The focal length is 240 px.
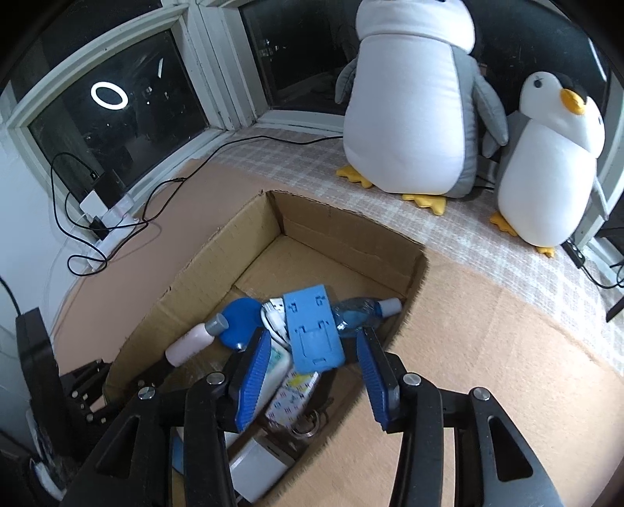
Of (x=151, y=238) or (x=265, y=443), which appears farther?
(x=151, y=238)

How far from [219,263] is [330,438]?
0.580 feet

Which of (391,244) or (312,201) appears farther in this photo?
(312,201)

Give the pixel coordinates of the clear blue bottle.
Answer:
(359, 312)

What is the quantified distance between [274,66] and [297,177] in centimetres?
31.4

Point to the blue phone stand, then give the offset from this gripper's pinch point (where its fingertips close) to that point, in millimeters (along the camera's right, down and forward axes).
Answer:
(314, 328), offset (0, 8, 55)

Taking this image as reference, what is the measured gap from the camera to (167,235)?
1.056 ft

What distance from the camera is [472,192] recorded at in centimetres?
27.0

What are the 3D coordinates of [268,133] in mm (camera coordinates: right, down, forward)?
(-95, -290, 444)

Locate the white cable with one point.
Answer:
(273, 316)

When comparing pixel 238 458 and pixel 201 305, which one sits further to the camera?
pixel 201 305

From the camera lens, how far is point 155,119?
1.211 ft

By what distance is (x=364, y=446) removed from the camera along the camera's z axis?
0.486ft

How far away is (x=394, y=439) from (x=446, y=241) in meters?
0.205

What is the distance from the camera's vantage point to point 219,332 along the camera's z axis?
0.196m

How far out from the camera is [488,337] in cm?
17.1

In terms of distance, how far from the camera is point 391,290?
0.687 feet

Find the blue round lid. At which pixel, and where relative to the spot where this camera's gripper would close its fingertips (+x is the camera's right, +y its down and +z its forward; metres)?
[240,322], offset (-0.065, 0.008, 0.073)

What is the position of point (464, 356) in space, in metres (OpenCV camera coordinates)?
(0.130, 0.073, 0.169)

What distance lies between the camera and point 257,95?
1.432 ft

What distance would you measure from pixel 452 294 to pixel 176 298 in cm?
25.6
